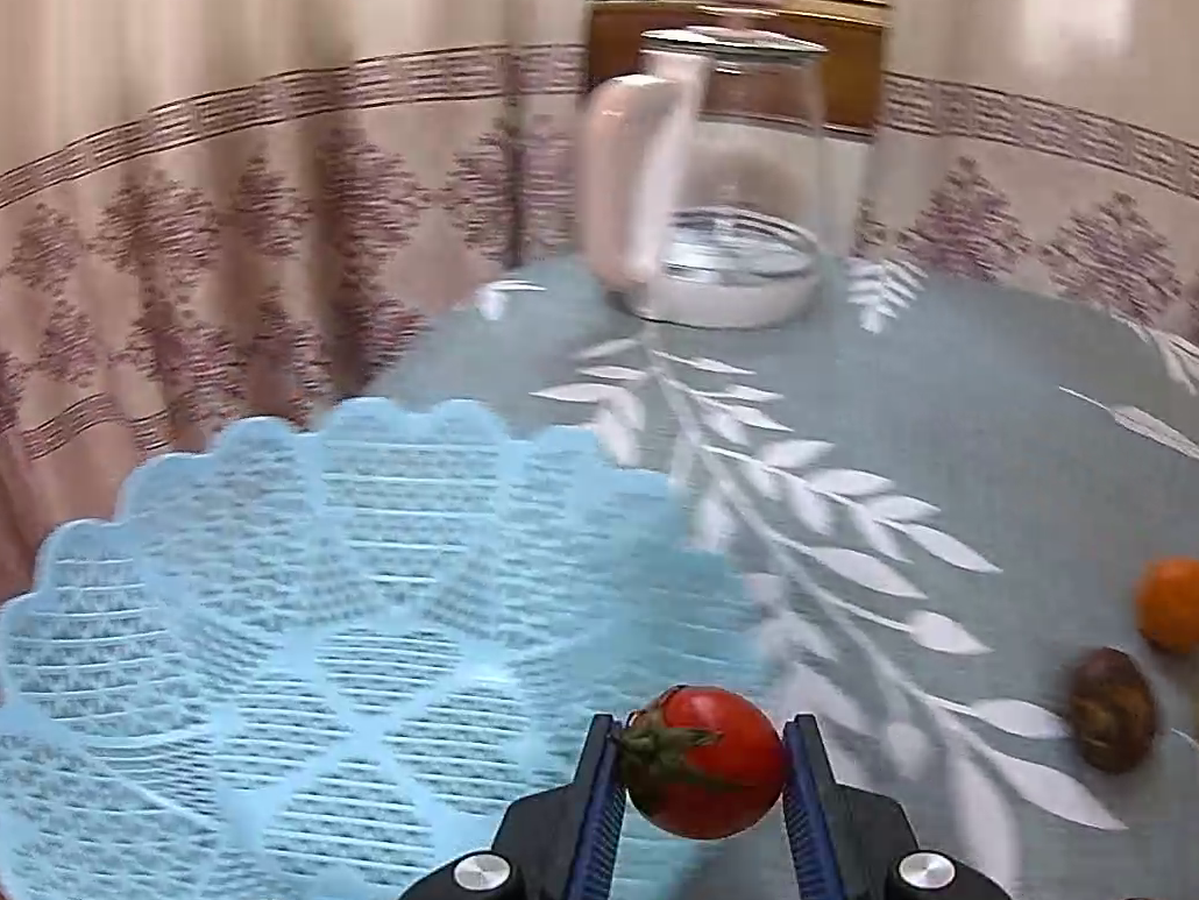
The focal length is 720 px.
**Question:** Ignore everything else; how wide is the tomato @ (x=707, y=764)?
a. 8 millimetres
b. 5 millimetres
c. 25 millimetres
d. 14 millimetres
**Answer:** c.

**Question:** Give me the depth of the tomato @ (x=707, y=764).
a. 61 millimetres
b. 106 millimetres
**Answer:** b.

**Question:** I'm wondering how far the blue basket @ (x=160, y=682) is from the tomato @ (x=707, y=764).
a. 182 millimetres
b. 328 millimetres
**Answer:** a.

